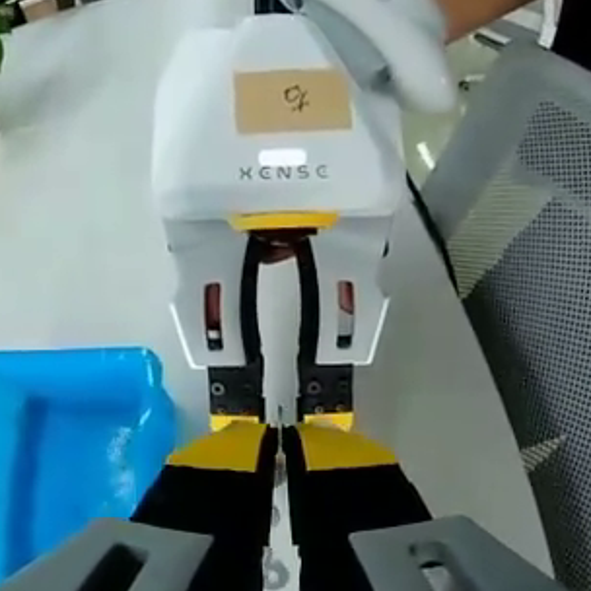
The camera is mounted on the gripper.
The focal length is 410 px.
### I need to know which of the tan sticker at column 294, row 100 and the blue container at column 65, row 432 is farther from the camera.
The blue container.

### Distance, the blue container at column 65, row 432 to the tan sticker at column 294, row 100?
23.0 cm.

